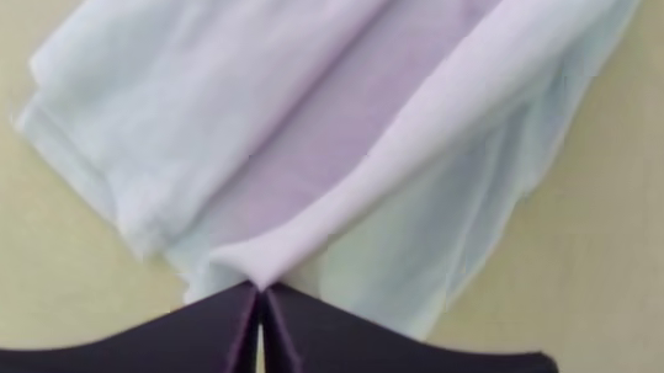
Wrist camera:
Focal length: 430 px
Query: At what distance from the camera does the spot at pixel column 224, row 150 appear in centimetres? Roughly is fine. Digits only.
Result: 20
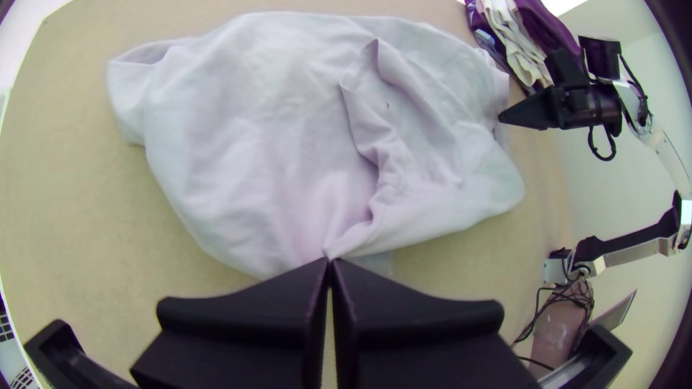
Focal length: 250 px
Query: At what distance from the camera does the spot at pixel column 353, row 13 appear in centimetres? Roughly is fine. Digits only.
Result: 27
